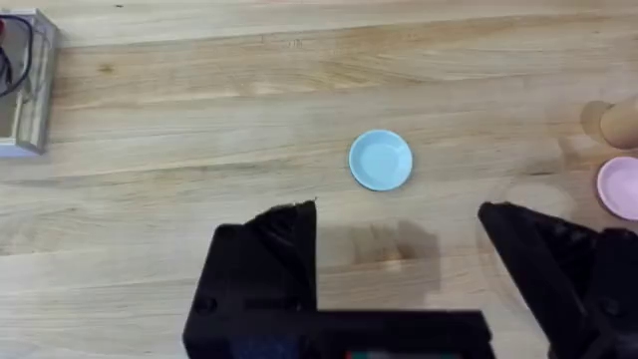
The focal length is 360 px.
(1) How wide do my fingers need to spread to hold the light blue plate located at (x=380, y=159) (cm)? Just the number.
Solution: 8.1
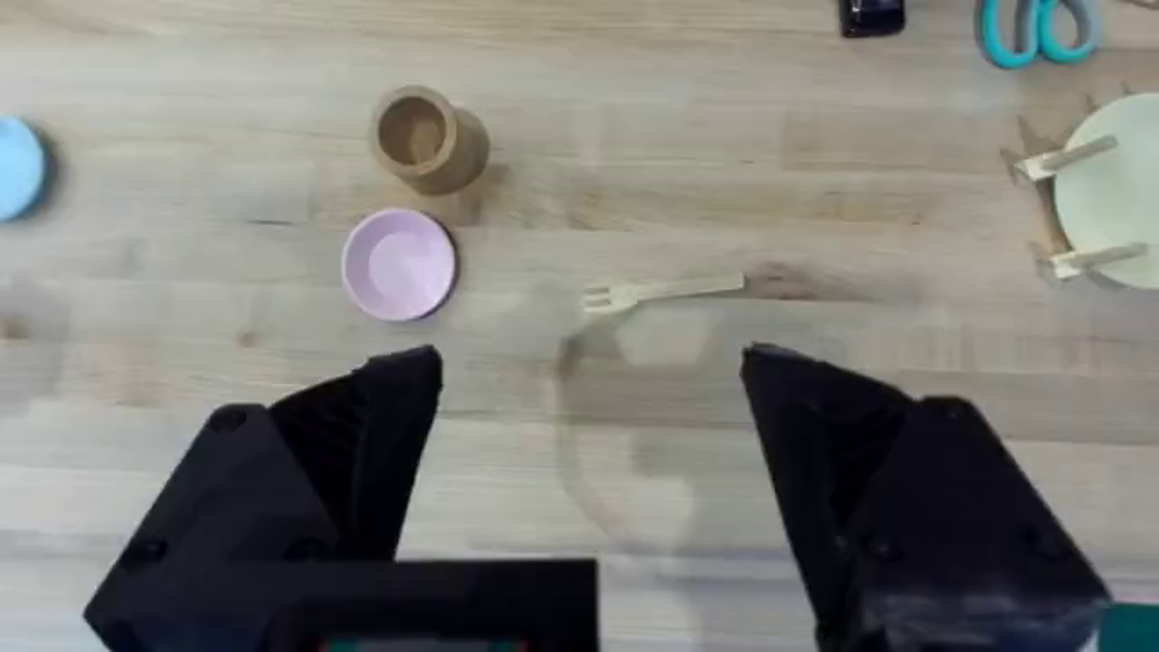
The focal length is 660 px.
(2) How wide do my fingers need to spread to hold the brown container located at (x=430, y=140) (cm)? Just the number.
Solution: 7.7
